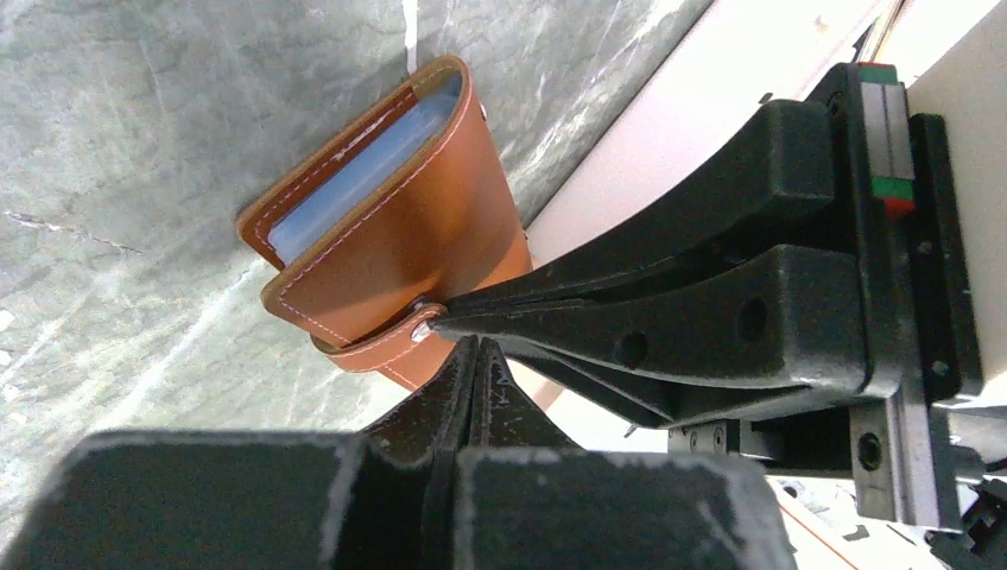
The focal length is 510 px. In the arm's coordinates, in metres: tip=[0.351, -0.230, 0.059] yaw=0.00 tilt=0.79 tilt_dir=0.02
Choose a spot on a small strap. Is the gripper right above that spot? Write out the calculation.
Small strap: at (361, 356)
Going straight down, the gripper lands at: (380, 259)
Gap right in the image ≈ -0.024 m
Gap up in the image ≈ -0.009 m
Image right, in the arm's axes = (cos(yaw), sin(yaw)) = (cos(0.00), sin(0.00)) = (1.000, 0.000)
Image up, in the arm's axes = (-sin(yaw), cos(yaw)) = (0.000, 1.000)
Move = gap right × image right + gap up × image up = -0.024 × (1.000, 0.000) + (-0.009) × (0.000, 1.000) = (-0.024, -0.009) m
Target = tip + move = (0.351, -0.230) + (-0.024, -0.009) = (0.327, -0.239) m
Length of the move = √((-0.024)² + (-0.009)²) = 0.026 m
Lined up (within 0.02 m)? 0.026 ≥ 0.02, so no
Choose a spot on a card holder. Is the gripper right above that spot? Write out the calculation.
Card holder: at (420, 242)
Going straight down, the gripper lands at: (380, 259)
Gap right in the image ≈ 0.002 m
Gap up in the image ≈ 0.023 m
Image right, in the arm's axes = (cos(yaw), sin(yaw)) = (cos(0.00), sin(0.00)) = (1.000, 0.000)
Image up, in the arm's axes = (-sin(yaw), cos(yaw)) = (0.000, 1.000)
Move = gap right × image right + gap up × image up = 0.002 × (1.000, 0.000) + 0.023 × (0.000, 1.000) = (0.002, 0.023) m
Target = tip + move = (0.351, -0.230) + (0.002, 0.023) = (0.353, -0.207) m
Length of the move = √(0.002² + 0.023²) = 0.023 m
Lined up (within 0.02 m)? 0.023 ≥ 0.02, so no
